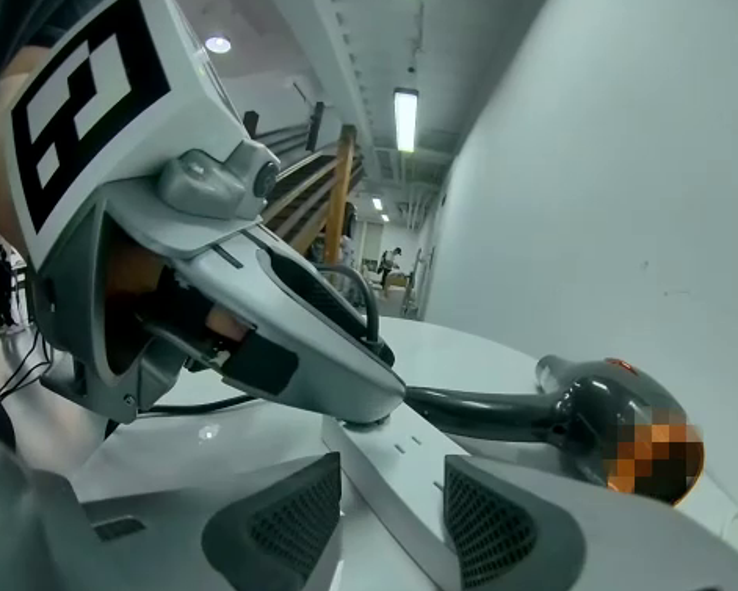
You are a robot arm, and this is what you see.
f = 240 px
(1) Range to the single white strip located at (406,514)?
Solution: 0.076 meters.
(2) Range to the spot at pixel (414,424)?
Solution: 0.134 meters.
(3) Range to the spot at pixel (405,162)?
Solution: 3.572 meters.
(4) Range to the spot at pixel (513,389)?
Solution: 0.249 meters.
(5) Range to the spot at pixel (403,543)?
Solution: 0.075 meters.
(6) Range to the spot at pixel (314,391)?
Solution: 0.097 meters.
